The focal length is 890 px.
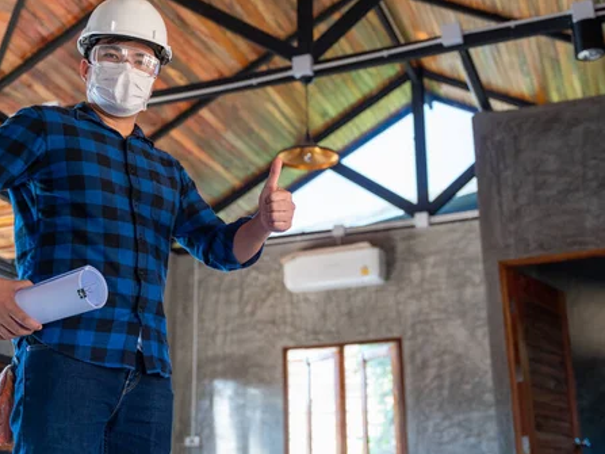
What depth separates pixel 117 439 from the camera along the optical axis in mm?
1270

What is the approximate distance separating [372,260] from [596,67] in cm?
290

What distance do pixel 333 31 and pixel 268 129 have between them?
10.3 ft

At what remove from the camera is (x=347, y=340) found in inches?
363

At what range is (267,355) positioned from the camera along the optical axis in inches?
378

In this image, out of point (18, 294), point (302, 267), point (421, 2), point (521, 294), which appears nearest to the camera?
point (18, 294)

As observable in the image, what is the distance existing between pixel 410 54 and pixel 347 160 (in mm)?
3354

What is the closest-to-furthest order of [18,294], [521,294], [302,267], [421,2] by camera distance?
[18,294] < [521,294] < [421,2] < [302,267]

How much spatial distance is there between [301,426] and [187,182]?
7.90 meters

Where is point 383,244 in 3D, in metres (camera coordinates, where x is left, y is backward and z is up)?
(-0.86, -9.38, -0.19)

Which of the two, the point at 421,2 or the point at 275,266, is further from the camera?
the point at 275,266

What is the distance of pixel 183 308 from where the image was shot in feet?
33.4

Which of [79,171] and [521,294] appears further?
[521,294]

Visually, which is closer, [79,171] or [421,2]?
[79,171]

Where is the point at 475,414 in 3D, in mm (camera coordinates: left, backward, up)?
(-1660, -8520, -1790)

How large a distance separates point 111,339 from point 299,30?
5681mm

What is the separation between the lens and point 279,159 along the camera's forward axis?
5.19ft

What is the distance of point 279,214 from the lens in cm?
143

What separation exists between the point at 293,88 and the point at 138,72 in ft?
25.4

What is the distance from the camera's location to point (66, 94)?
313 inches

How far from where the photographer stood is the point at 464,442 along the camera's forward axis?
333 inches

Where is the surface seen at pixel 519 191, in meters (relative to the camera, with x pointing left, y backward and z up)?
(-1.56, -6.38, 0.25)

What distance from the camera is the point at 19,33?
7189 millimetres
